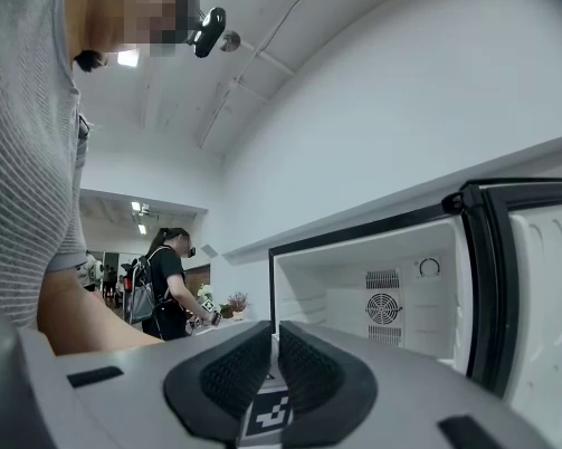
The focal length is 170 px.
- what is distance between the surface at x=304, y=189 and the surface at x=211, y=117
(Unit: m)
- It's about 1.71 meters.
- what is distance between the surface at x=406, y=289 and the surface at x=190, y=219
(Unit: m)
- It's about 4.16 meters.
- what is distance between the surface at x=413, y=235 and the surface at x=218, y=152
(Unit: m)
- It's about 2.77 meters.
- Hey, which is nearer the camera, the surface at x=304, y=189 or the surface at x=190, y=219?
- The surface at x=304, y=189 is closer to the camera.
